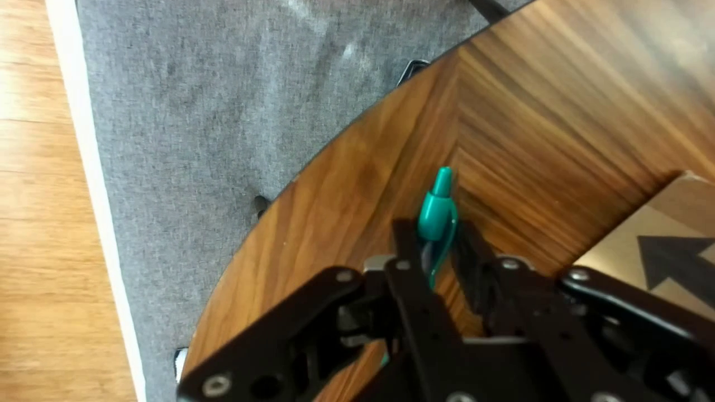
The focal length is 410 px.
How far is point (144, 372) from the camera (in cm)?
83.0
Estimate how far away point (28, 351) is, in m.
1.292
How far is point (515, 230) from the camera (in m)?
0.176
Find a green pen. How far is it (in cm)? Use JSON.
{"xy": [438, 215], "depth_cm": 16.1}
